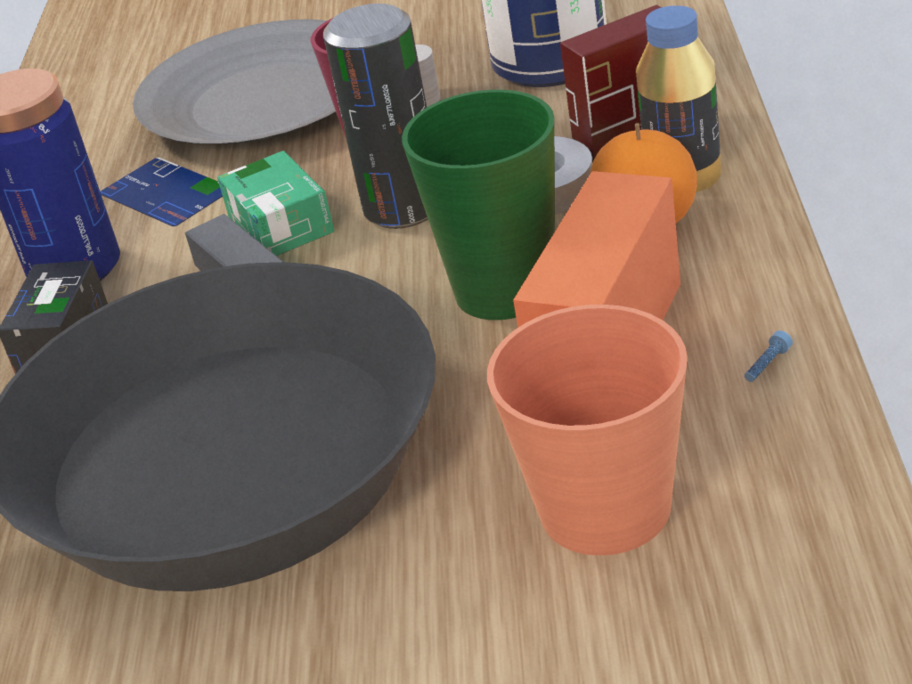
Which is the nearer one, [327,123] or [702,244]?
[702,244]

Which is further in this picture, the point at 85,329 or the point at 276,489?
the point at 85,329

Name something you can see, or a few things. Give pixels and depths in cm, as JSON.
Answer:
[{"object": "pan", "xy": [215, 424], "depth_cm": 86.6}, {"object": "bottle", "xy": [680, 89], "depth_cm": 94.0}]

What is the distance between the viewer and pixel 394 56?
93.1 centimetres

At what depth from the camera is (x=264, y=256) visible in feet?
3.118

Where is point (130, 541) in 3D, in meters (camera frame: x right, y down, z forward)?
(-0.165, 0.101, 0.800)

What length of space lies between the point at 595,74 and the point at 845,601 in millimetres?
407

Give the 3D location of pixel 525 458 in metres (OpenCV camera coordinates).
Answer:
(0.031, 0.053, 0.719)

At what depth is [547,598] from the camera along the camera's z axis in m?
0.730

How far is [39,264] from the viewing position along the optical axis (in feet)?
3.151

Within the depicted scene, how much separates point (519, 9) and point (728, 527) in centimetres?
46.7

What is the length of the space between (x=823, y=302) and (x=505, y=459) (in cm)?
20.6

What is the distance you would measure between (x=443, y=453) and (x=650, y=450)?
15.1 cm

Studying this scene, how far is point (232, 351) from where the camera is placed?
0.918 m

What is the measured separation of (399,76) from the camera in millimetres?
939

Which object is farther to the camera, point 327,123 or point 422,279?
point 327,123

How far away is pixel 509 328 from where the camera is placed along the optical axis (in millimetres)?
901

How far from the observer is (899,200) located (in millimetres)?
2347
